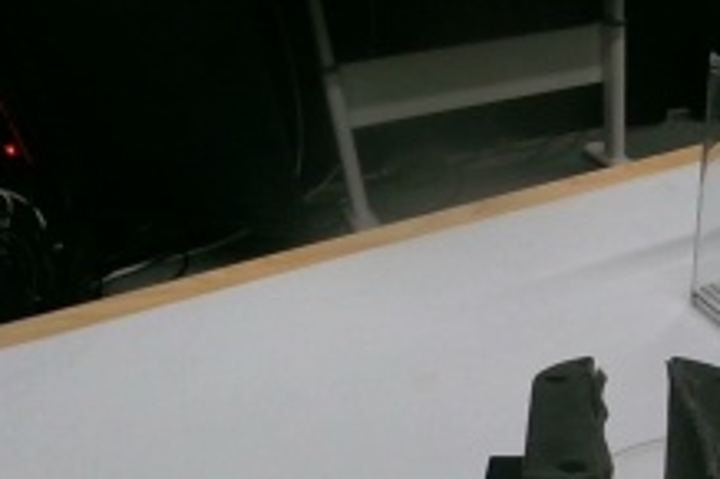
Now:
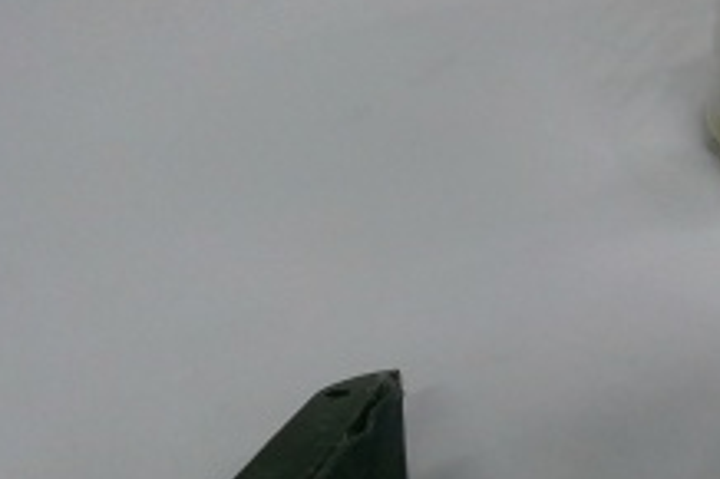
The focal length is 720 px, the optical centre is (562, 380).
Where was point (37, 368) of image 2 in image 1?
out of view
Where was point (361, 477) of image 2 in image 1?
on the gripper
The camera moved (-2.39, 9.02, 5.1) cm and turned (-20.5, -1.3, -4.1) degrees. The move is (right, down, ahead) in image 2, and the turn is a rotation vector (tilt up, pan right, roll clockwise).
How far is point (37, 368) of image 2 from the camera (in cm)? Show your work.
In image 1: out of view, so can't triangulate
Depth by eye ≈ 12.3 cm
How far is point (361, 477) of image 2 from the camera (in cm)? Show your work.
In image 1: it moves with the camera, so can't triangulate
Depth by eye ≈ 7.8 cm
